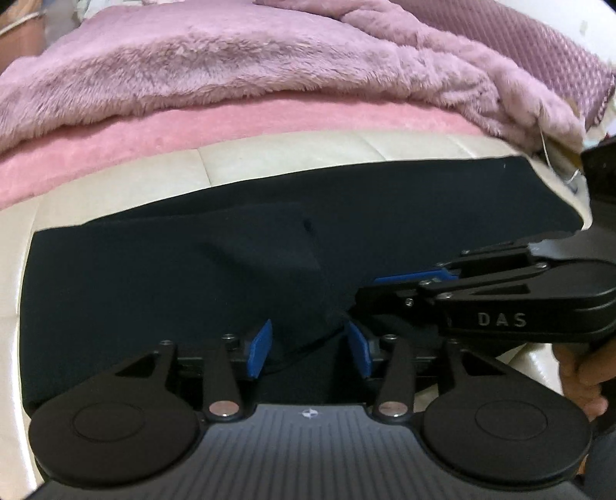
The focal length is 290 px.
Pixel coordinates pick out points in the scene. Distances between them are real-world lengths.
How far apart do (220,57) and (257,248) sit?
0.272 meters

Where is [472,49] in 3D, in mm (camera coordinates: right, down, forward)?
(408, -515, 486)

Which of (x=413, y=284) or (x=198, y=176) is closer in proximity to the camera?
(x=413, y=284)

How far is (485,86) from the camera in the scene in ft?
1.506

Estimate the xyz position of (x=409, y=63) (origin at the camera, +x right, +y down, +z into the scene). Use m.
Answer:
(0.185, -0.357, 0.418)

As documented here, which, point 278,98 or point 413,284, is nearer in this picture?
point 413,284

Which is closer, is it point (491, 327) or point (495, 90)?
point (491, 327)

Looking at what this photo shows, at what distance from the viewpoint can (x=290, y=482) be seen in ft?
0.128

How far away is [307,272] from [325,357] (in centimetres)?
6.1

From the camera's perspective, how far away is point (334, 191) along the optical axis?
0.833 ft

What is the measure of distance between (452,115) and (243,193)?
0.499m

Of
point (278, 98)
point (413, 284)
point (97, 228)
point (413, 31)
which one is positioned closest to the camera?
point (413, 284)

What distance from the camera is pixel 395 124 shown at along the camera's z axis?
412mm

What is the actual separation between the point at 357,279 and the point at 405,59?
0.461m

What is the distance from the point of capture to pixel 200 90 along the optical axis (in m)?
0.293

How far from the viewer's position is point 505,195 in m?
0.317

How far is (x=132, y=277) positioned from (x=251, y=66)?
0.301 m

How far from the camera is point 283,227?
0.716ft

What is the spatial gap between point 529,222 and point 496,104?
0.363 m

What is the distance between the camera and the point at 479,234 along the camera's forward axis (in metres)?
0.252

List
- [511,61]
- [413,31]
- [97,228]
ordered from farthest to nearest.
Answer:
[413,31]
[511,61]
[97,228]

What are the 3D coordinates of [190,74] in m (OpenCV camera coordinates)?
(-0.146, -0.226, 0.281)

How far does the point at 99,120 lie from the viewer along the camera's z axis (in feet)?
0.835
